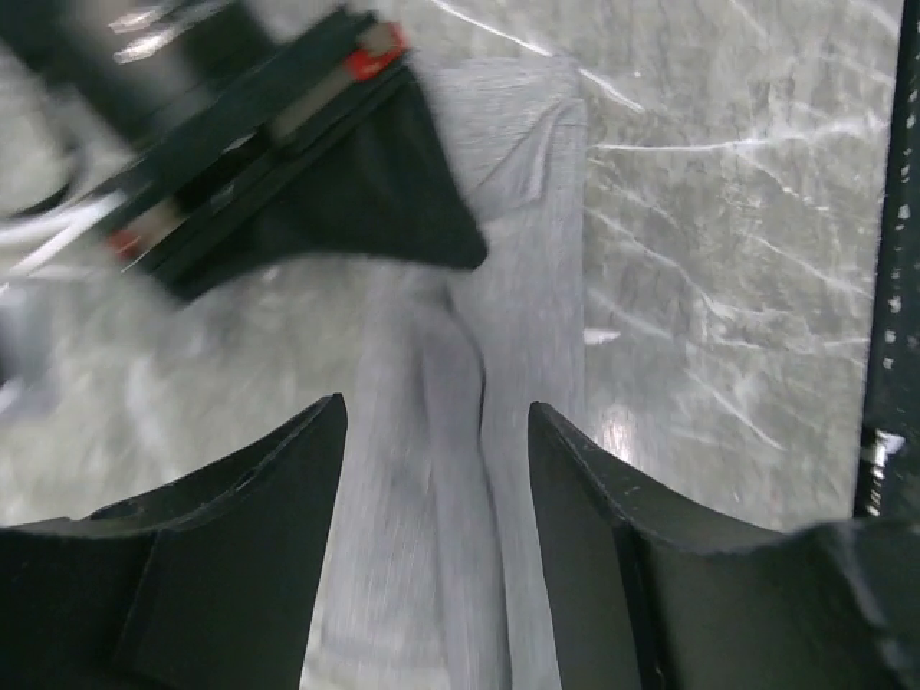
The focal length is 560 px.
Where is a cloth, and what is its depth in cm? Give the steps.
Pixel: (433, 568)
Edges: (360, 365), (582, 384)
Apparent span = √((582 − 360)² + (384 − 365)²) = 223 px
True span ≈ 9.3 cm
Depth = focal length × true span ÷ apparent span = 560 × 9.3 ÷ 223 = 23.4 cm
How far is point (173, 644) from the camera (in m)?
0.07
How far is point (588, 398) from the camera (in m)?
0.24
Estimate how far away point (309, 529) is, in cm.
11.6
